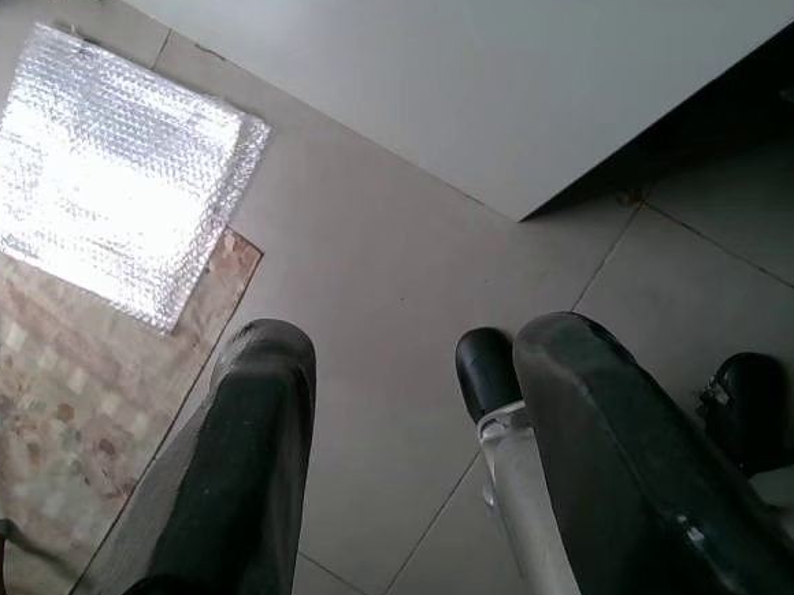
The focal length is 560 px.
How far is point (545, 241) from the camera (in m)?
0.643
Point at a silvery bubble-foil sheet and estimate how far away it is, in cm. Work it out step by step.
Pixel: (115, 182)
Edges: (55, 276), (155, 75)
Apparent size = sqrt((155 - 55)**2 + (276 - 75)**2) = 225 px
True size ~ 29.0 cm
Depth = focal length * true size / apparent size = 560 * 29.0 / 225 = 72.2 cm
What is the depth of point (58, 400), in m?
0.752
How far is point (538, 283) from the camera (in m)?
0.650
